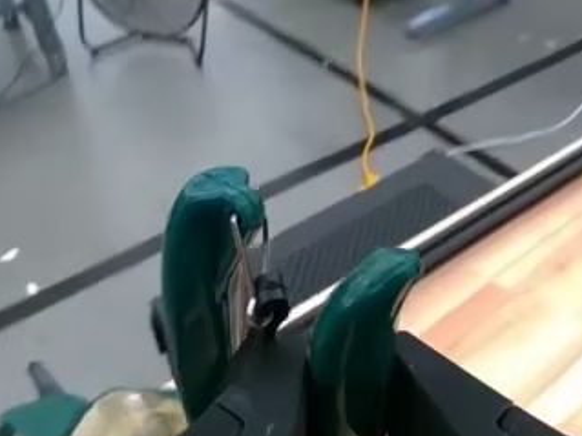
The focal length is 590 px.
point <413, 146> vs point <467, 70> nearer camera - point <413, 146>
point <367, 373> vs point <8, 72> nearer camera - point <367, 373>
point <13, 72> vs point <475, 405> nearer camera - point <475, 405>
